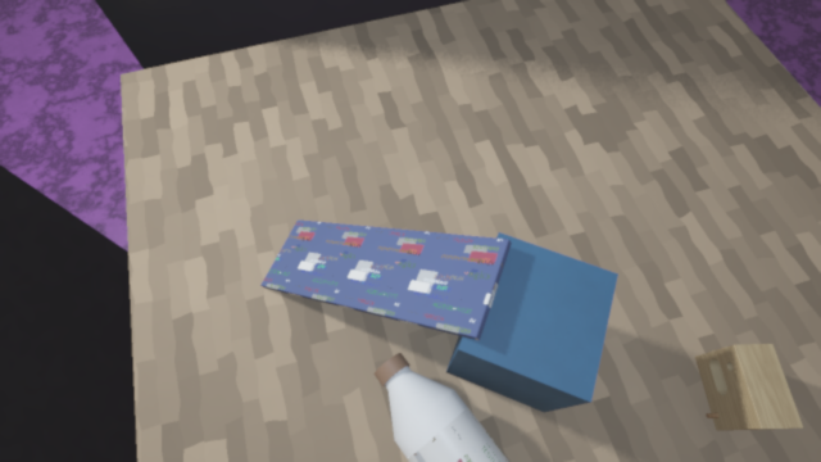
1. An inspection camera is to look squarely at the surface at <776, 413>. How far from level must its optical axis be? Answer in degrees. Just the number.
90
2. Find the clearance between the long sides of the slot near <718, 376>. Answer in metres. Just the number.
0.014
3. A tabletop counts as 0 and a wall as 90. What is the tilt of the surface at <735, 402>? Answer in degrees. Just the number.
90
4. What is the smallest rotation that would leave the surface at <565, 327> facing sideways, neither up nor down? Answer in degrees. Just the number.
90
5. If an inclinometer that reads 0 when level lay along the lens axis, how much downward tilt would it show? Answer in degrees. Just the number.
65
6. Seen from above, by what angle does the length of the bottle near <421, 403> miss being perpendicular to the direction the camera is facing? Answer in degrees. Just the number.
52
